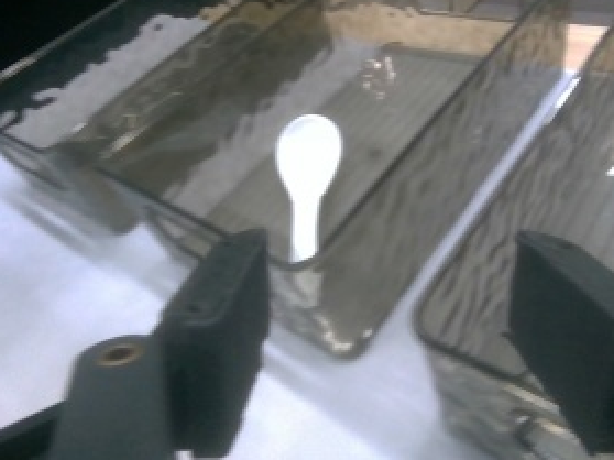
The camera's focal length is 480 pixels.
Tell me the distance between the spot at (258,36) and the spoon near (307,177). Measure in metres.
~0.098 m
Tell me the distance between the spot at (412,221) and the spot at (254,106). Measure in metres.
~0.156 m
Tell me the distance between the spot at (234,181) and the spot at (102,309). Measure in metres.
~0.114 m
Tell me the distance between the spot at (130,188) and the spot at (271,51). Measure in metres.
~0.144 m
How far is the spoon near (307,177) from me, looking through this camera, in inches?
~11.6 in
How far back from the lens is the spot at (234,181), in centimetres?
~33.1 cm
